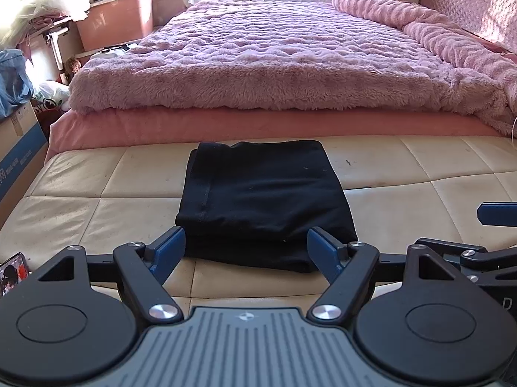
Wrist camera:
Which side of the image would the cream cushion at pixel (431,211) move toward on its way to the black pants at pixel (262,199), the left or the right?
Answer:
left
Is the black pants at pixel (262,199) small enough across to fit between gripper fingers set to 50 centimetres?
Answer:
yes
